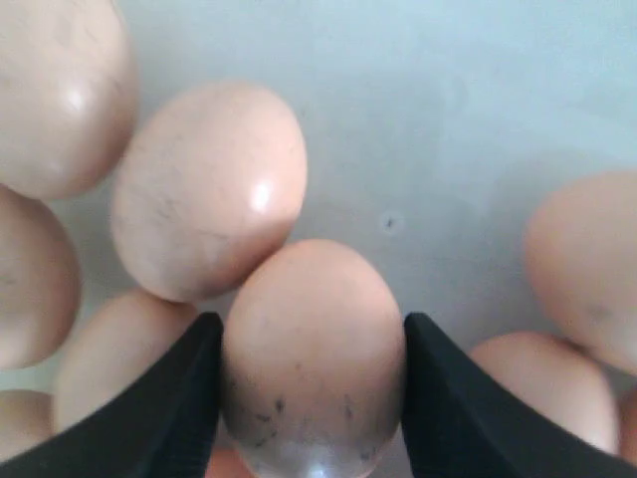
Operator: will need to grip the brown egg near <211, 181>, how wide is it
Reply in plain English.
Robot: Approximately 2.0 inches.
